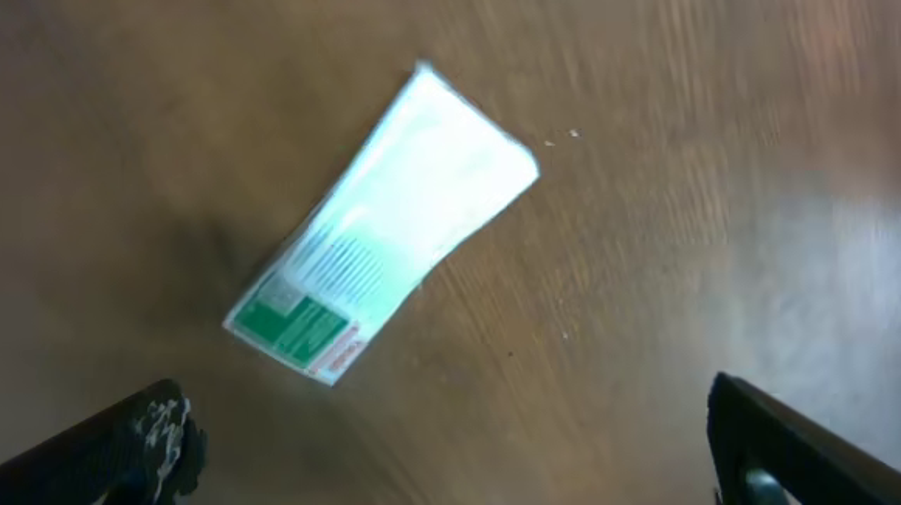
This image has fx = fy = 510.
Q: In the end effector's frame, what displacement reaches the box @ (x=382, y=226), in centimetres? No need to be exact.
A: Left: 2 cm, up: 0 cm and forward: 8 cm
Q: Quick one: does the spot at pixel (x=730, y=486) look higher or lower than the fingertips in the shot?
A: Lower
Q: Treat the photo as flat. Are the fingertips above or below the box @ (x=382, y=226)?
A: Below
